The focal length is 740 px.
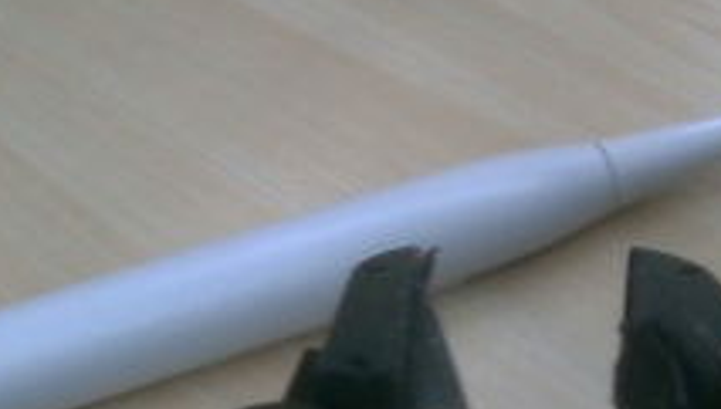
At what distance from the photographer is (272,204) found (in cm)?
19.5

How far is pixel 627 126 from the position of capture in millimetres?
188

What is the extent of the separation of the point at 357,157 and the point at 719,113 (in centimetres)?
9.6

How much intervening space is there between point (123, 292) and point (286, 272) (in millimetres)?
34

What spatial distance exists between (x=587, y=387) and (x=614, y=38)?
4.21 inches

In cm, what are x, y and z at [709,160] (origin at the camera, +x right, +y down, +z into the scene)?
(8.2, -1.1, 16.6)

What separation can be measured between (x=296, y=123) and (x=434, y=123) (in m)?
0.039

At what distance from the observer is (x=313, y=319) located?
0.161 metres

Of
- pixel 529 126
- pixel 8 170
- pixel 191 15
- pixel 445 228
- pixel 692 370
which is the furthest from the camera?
pixel 191 15

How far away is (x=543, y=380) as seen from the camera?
153 millimetres

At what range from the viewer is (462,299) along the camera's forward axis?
0.168m

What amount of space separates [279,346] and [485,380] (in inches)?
1.88

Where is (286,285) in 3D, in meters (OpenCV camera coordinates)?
(-0.015, 0.017, 0.157)

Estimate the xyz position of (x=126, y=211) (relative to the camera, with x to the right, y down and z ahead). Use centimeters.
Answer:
(-6.0, 0.2, 20.3)

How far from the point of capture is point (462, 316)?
0.542 feet

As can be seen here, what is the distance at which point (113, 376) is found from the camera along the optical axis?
6.29 inches

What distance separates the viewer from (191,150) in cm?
21.1

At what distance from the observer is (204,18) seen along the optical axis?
243 millimetres

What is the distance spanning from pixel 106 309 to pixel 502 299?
0.279ft

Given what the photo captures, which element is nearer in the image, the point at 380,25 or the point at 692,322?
the point at 692,322

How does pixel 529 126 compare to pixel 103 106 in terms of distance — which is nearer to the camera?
pixel 529 126

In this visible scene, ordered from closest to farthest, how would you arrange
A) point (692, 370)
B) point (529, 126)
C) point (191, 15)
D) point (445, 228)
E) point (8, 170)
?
point (692, 370) → point (445, 228) → point (529, 126) → point (8, 170) → point (191, 15)

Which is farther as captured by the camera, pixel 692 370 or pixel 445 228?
pixel 445 228
